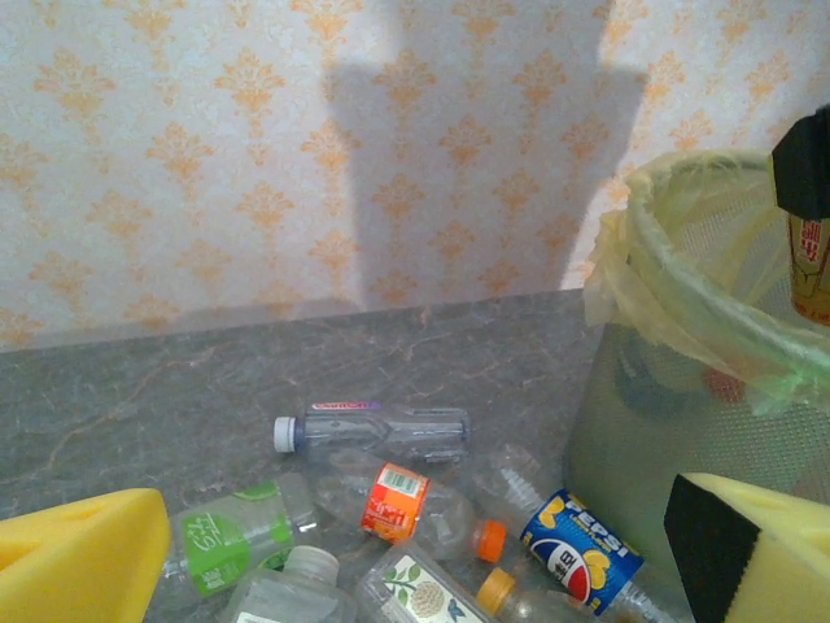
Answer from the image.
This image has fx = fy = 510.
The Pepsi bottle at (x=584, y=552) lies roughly 34.7 cm from the fingertips.
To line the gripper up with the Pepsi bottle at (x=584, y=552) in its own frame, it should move 12.8 cm to the right and 25.5 cm down.
